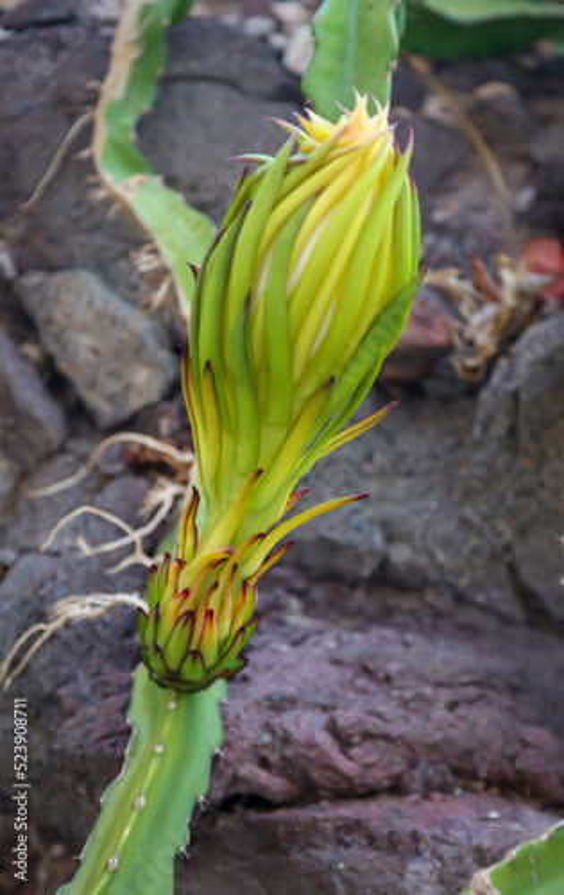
**Which lies at a shorter distance from the camera: the flower bud near (280,371) or the rock near (99,342)?**
flower bud

**Is it the spot at (512,412) or the spot at (162,605) that's farther from the camera?**
spot at (512,412)

**Which of the spot at (305,733) and the spot at (94,303) is at the greater distance from the camera?**
spot at (94,303)

**Give the 3D distance separating the dead root near (122,437) and the rock near (99,342). In mm, please.**
99

**Less than 1000 mm between the lens and the dead root near (122,437)? Reply YES or NO.**
YES.

